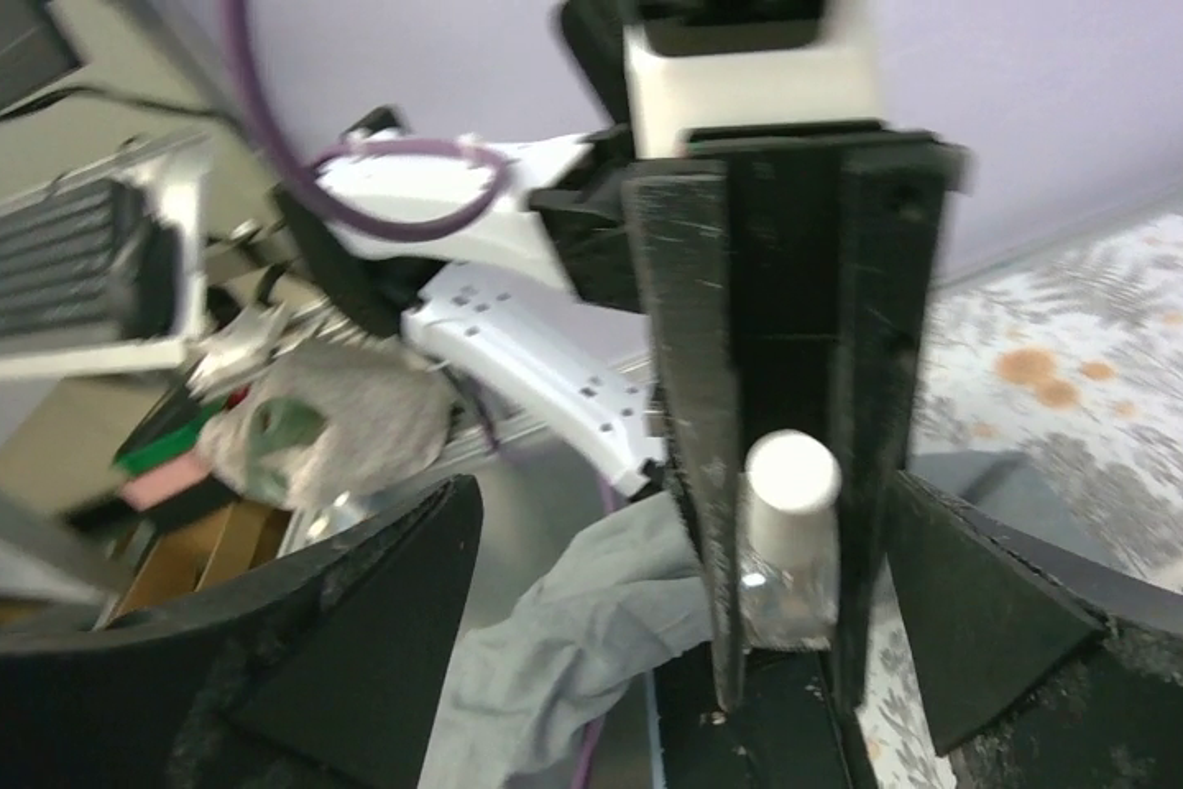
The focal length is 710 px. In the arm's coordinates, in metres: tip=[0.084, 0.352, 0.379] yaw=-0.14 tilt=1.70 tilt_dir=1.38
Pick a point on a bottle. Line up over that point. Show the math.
Bottle: at (787, 584)
Where the gripper would land: (710, 539)
Error right in the image ~ 0.016 m
Error up in the image ~ -0.014 m
Image right, in the arm's axes = (cos(yaw), sin(yaw)) = (cos(-0.14), sin(-0.14)) = (0.990, -0.140)
Image up, in the arm's axes = (-sin(yaw), cos(yaw)) = (0.140, 0.990)
Move = error right * image right + error up * image up = 0.016 * (0.990, -0.140) + (-0.014) * (0.140, 0.990) = (0.014, -0.016) m
New position = tip + move = (0.084, 0.352) + (0.014, -0.016) = (0.098, 0.336) m
Distance to move = sqrt(0.014**2 + (-0.016)**2) = 0.021 m
Lined up to begin with (within 0.02 m)? 0.021 >= 0.02, so no
